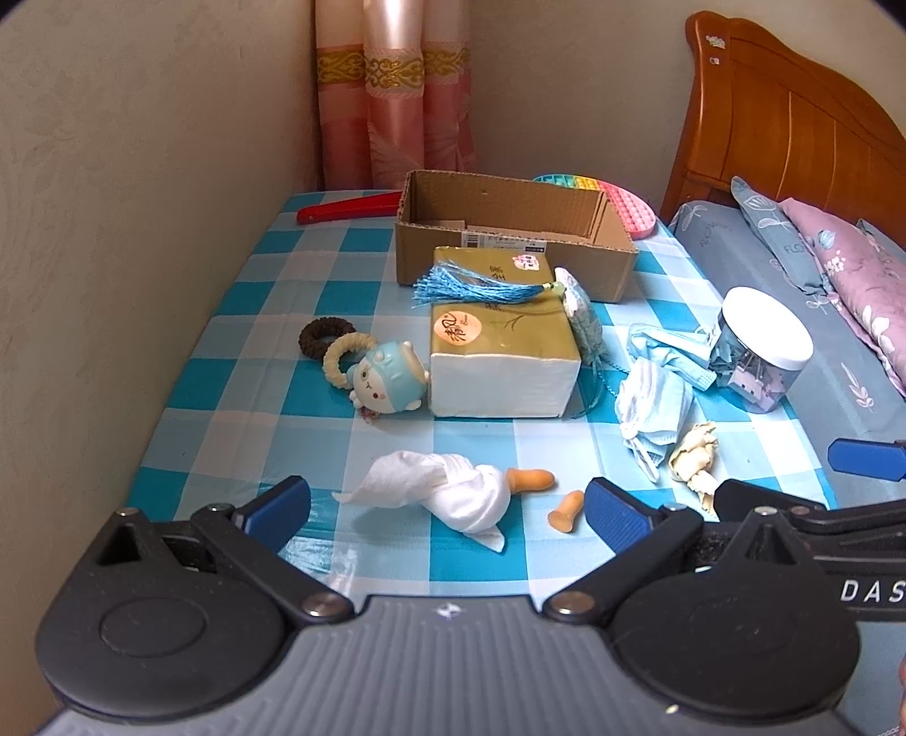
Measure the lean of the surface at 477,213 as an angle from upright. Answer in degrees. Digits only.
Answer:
3
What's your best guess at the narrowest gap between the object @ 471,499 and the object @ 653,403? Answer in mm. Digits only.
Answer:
96
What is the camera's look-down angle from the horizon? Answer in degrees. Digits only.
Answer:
45
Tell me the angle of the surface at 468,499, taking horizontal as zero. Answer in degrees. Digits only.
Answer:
33
